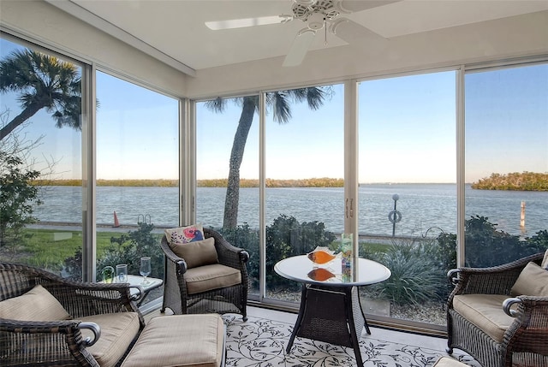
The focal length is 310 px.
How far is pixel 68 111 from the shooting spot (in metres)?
2.56

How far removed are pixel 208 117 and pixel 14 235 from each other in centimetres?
236

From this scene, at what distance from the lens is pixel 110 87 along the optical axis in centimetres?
298

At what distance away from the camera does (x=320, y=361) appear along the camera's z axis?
92.7 inches

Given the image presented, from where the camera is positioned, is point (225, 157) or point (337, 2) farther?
point (225, 157)

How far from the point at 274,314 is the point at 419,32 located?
311 cm

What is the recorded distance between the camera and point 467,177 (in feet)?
9.29

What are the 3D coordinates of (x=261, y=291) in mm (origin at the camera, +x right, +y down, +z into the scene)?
(-143, 1241, 3561)

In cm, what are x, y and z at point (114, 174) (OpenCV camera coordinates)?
(-157, -9, 304)

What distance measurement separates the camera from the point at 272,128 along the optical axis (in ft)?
11.8

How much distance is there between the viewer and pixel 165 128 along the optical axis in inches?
147

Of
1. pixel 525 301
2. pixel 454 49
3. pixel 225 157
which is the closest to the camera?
pixel 525 301

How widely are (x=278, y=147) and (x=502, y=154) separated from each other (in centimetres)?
214

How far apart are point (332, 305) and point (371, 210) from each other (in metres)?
1.17

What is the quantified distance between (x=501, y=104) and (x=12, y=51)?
3.90 meters

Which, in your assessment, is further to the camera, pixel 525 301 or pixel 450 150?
pixel 450 150

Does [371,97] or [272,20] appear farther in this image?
[371,97]

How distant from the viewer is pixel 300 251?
3.47 m

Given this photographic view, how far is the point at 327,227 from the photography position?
3355 mm

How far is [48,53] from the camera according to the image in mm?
2422

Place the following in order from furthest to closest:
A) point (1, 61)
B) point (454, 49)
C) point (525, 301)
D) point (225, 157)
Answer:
point (225, 157)
point (454, 49)
point (1, 61)
point (525, 301)

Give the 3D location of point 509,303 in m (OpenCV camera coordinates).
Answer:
(1.40, 0.71, 1.84)

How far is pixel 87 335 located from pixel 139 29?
2.52 m
